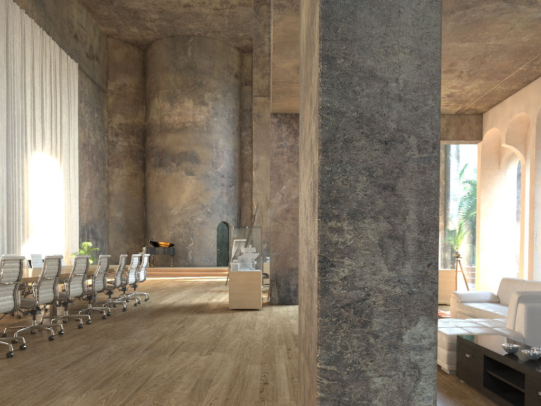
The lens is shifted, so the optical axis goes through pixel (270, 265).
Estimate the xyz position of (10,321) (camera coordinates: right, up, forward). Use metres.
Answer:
(-3.96, -0.85, 7.09)

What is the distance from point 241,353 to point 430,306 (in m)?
3.39

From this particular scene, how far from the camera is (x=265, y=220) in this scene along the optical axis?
16313 millimetres

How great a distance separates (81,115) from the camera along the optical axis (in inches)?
773

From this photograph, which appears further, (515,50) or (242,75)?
(242,75)

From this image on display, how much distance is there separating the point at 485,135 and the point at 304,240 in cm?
838

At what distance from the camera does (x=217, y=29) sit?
2194cm

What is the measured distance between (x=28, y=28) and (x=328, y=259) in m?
17.3

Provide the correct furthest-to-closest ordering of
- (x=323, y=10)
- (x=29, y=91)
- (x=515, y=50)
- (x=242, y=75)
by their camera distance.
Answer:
(x=242, y=75), (x=29, y=91), (x=515, y=50), (x=323, y=10)

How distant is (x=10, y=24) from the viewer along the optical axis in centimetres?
1393

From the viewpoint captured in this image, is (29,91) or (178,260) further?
(178,260)

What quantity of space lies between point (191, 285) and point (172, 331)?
29.0 feet

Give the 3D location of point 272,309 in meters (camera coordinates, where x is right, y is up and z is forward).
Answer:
(0.04, -0.82, 8.69)

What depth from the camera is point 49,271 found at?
5.67m

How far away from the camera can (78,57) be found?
19.4 meters

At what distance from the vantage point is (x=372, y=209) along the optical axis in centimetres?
170

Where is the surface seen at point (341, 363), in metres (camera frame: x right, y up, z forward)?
(0.26, -0.36, 1.72)

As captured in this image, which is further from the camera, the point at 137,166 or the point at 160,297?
the point at 137,166

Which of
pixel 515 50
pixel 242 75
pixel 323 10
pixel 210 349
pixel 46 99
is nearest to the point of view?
pixel 323 10

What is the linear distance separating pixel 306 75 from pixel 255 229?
5167 cm

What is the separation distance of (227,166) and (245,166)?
145cm

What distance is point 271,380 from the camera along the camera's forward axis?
3882 millimetres

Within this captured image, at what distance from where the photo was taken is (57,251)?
17119 mm
